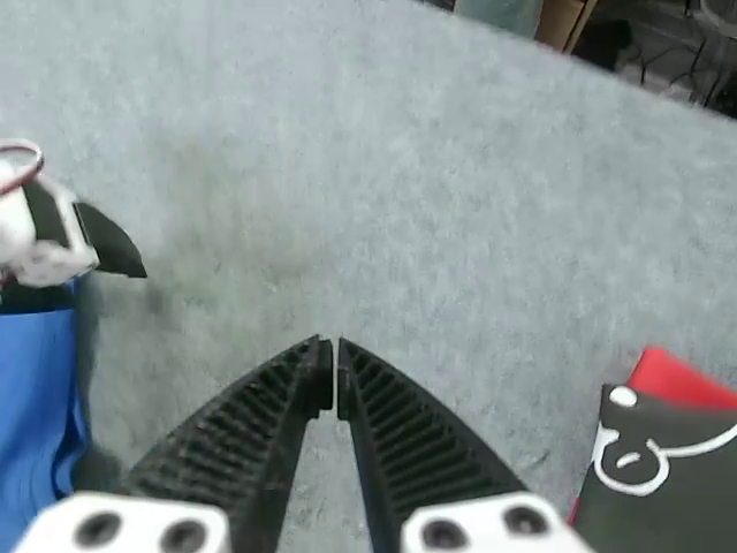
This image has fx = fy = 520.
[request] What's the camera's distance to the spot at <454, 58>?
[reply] 35.7 cm
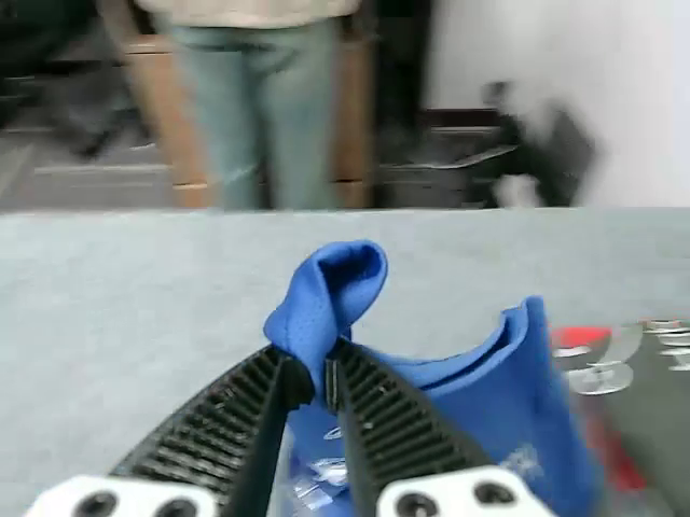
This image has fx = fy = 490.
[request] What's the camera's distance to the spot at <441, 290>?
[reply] 51.4 cm
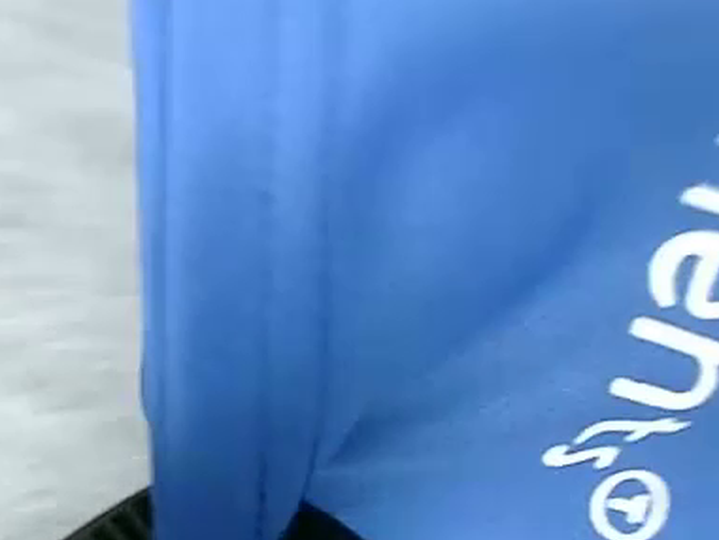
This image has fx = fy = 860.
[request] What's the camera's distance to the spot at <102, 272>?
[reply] 13.0 cm
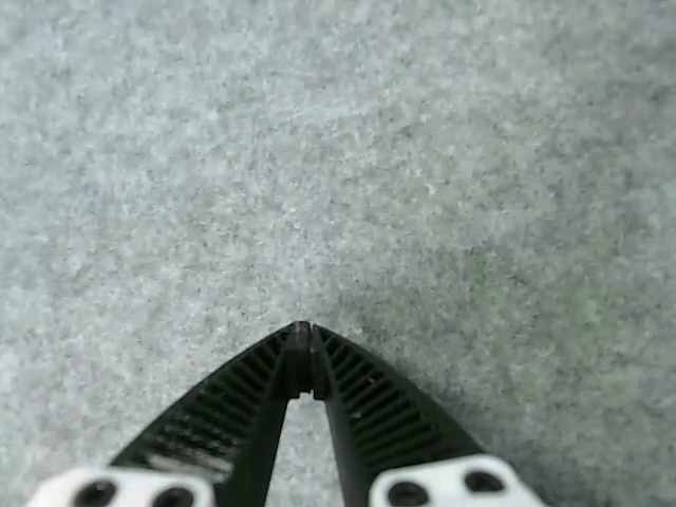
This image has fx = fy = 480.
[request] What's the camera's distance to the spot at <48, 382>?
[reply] 15.0 cm
